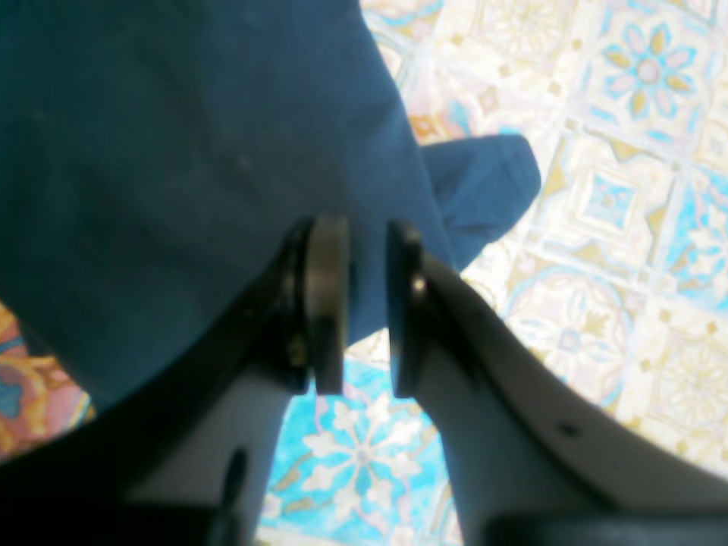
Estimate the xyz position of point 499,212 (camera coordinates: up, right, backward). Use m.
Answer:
(0.031, 0.069, -0.214)

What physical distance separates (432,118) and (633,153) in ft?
0.42

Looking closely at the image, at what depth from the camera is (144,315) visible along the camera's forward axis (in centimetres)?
17.5

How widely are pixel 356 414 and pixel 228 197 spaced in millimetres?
124

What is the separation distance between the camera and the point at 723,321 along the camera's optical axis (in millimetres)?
258

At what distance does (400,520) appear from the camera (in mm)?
216

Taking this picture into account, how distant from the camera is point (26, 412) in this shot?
18.4 centimetres

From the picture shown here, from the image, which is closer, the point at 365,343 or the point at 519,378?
the point at 519,378

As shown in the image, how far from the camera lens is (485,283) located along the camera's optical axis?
0.753 feet

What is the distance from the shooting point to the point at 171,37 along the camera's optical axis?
182 millimetres

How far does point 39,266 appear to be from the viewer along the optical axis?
16.7cm

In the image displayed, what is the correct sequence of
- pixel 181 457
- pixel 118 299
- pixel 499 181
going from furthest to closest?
pixel 499 181
pixel 118 299
pixel 181 457

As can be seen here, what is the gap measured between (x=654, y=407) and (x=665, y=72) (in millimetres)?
206

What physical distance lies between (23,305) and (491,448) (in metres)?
0.19

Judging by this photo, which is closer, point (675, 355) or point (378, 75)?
point (378, 75)

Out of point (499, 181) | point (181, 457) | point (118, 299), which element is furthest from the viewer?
point (499, 181)

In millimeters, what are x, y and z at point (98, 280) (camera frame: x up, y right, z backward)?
(-3, -110, -171)

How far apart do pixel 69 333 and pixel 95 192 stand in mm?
59

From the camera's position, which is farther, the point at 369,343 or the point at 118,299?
the point at 369,343

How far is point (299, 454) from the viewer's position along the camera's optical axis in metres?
0.21

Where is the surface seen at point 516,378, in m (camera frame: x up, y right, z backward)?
(-0.017, 0.024, -0.065)

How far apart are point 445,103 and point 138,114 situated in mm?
154

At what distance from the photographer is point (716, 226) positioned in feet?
0.85
